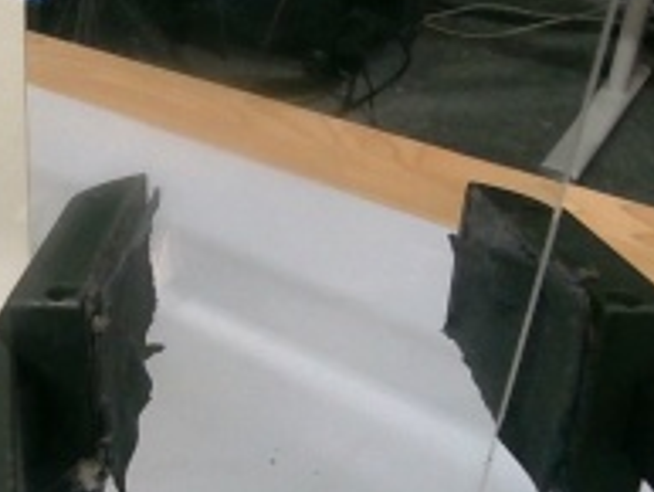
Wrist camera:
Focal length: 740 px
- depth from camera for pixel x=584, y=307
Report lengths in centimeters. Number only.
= 7.6
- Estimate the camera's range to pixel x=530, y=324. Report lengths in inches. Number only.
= 3.2
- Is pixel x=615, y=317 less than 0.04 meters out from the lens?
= nope
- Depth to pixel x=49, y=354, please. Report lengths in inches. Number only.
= 3.0
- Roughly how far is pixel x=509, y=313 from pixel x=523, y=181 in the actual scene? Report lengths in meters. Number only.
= 0.015
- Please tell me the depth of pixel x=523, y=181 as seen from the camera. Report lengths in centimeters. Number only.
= 7.9
